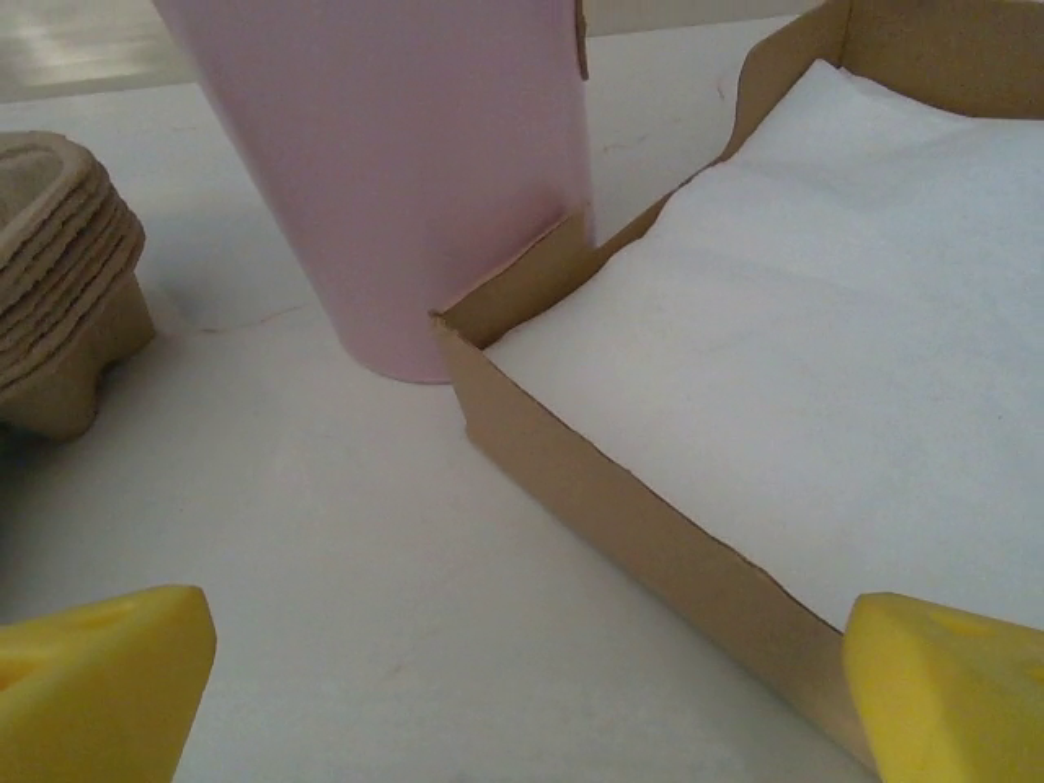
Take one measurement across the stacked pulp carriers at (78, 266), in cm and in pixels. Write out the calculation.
Real size: about 9.9 cm
Edge pixels: (78, 145), (78, 436)
Size in pixels = 436 - 145 = 291 px
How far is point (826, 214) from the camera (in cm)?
18.7
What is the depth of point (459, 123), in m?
0.153
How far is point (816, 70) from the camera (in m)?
0.229
